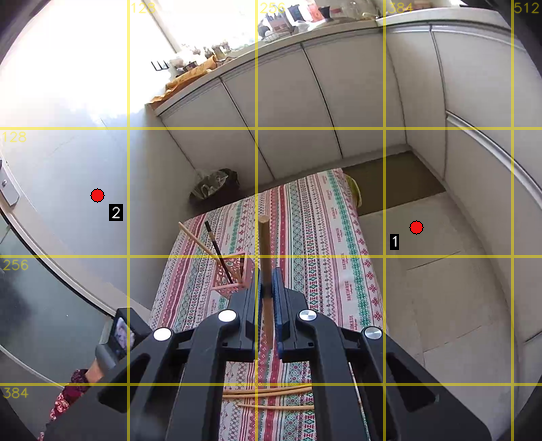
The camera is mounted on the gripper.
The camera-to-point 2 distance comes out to 542 millimeters.
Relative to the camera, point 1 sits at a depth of 678 millimeters.
